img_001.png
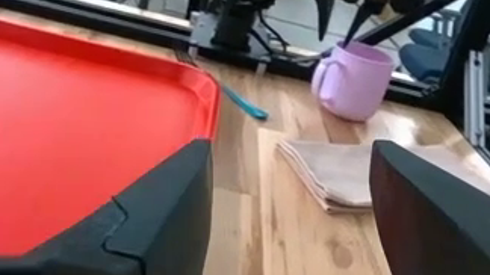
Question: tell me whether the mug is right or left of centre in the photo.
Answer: Right

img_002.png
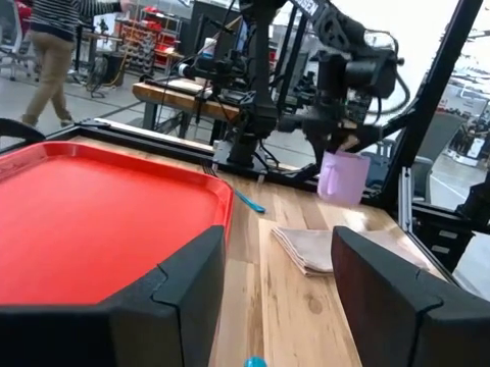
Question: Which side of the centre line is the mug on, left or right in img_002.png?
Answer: Right

